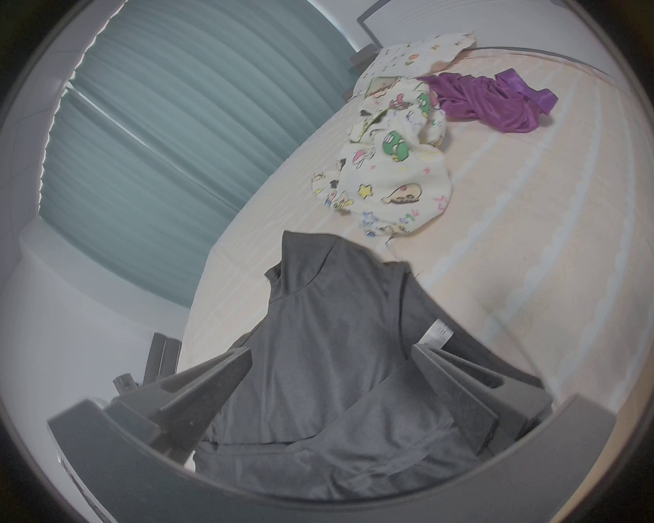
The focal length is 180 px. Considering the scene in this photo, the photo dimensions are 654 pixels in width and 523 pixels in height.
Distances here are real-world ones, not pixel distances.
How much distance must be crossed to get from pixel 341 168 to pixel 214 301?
25.26 inches

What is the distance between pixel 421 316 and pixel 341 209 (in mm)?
245

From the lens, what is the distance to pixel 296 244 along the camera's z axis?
33.4 centimetres

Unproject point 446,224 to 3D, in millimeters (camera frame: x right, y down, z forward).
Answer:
(143, -44, 184)

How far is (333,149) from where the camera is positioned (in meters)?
0.55

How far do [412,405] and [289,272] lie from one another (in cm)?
26.6

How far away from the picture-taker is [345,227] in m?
0.30

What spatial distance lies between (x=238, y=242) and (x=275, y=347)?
63.8 centimetres

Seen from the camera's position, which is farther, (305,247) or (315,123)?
(315,123)

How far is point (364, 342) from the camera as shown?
0.585ft

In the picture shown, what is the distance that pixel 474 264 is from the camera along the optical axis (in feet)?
0.48

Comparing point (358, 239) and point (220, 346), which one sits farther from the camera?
point (220, 346)

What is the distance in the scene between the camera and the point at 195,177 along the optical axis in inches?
46.77

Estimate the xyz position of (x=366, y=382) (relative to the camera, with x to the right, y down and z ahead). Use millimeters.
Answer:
(39, 120, 153)

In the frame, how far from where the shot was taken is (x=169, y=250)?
60.73 inches

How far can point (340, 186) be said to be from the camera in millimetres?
289

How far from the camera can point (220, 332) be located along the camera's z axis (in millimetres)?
439

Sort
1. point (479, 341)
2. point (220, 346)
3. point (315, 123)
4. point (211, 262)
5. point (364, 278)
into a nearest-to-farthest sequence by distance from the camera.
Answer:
point (479, 341), point (364, 278), point (220, 346), point (211, 262), point (315, 123)

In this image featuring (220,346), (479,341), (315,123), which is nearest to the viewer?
(479,341)

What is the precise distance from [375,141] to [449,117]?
20.2 centimetres

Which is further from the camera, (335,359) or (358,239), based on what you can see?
(358,239)

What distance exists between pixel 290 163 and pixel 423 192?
2.919 ft

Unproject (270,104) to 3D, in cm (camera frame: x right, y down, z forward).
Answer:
(-42.9, -119.6, 103.7)
